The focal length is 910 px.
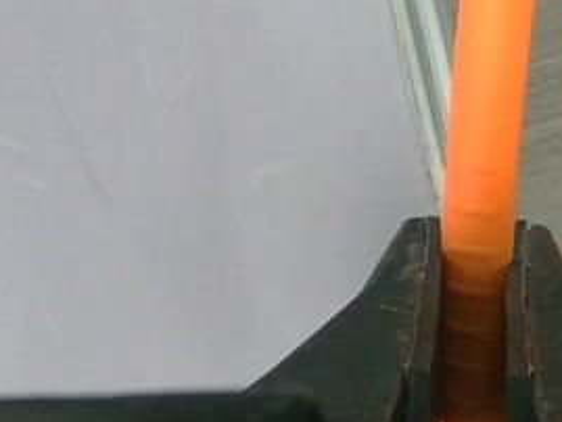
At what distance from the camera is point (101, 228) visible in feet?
1.408

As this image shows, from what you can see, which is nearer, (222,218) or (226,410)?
(226,410)

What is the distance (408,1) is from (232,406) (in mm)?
583

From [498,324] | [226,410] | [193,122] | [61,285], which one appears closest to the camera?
[226,410]

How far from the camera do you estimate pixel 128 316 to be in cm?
43.1

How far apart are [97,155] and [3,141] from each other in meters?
0.045

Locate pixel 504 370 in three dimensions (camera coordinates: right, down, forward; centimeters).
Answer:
(2.1, 1.5, 8.4)

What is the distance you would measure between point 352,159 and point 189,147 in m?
0.126

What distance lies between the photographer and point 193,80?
48.3 cm

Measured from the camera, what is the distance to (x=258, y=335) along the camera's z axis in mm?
486

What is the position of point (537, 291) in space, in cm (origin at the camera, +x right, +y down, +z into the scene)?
(3.0, 1.0, 10.5)

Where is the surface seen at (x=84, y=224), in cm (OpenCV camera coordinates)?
(-8.2, 0.5, 42.4)

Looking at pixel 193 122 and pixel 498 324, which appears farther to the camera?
pixel 193 122

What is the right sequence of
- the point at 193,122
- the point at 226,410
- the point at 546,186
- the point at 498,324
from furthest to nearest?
the point at 546,186 → the point at 193,122 → the point at 498,324 → the point at 226,410

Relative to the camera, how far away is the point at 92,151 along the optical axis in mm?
432

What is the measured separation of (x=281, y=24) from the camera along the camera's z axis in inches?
21.13

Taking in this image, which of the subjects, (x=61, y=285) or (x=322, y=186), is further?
(x=322, y=186)

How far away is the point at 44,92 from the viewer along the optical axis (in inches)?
16.53

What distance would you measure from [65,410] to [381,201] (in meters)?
0.544

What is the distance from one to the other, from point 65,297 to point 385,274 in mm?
314

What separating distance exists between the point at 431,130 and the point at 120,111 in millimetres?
227

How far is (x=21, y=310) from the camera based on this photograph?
1.300 ft

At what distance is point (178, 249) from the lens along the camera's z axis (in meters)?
0.458
